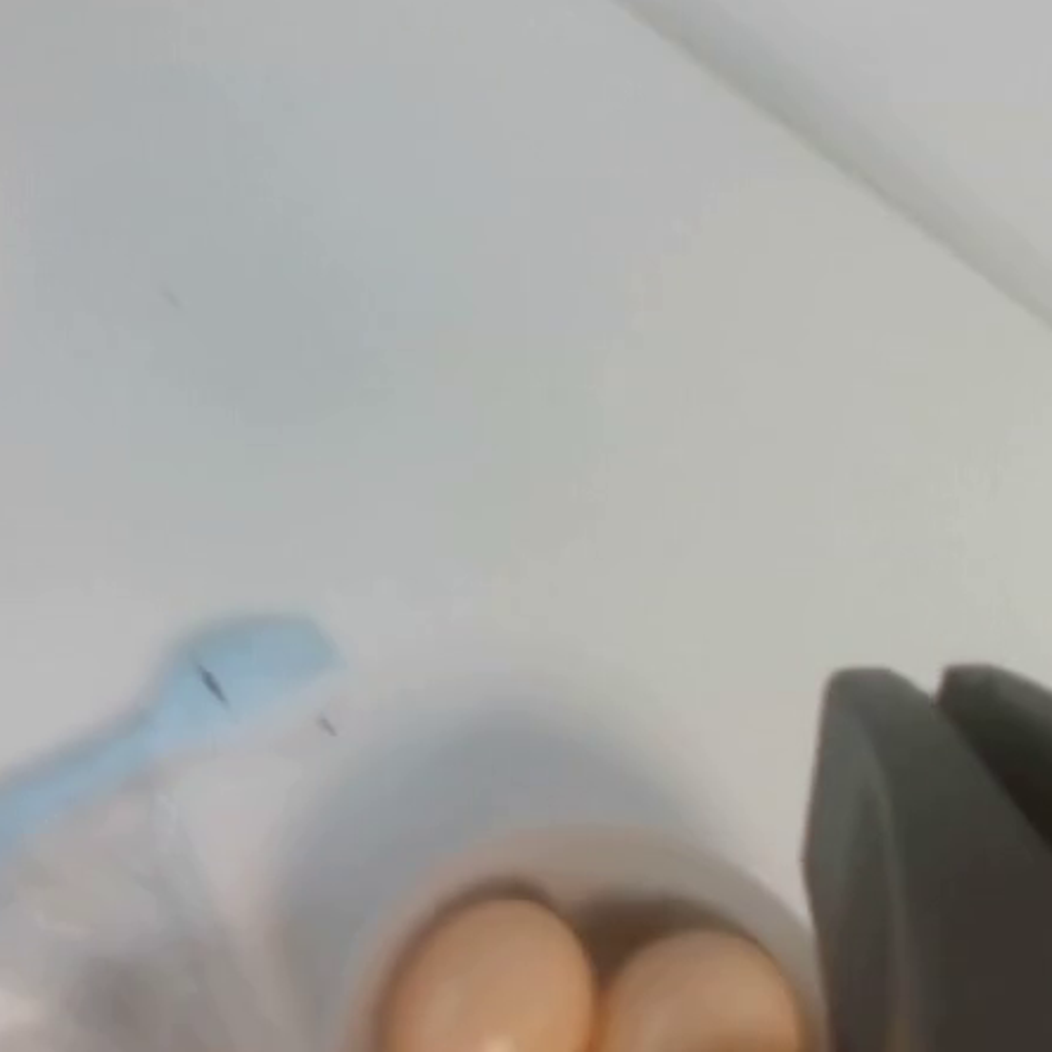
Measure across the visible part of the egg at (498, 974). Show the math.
Actual size ≈ 4.3 cm
Edge pixels: (397, 974), (590, 974)
Size in pixels = 590 − 397 = 193 px
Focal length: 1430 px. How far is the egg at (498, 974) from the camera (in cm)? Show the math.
Depth = focal length × actual size / size in pixels = 1430 × 4.3 / 193 = 31.9 cm
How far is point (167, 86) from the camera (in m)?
0.520
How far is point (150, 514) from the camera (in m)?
0.425
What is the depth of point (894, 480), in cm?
44.0
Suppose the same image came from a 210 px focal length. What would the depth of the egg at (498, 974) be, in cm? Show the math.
Depth = focal length × actual size / size in pixels = 210 × 4.3 / 193 = 4.7 cm
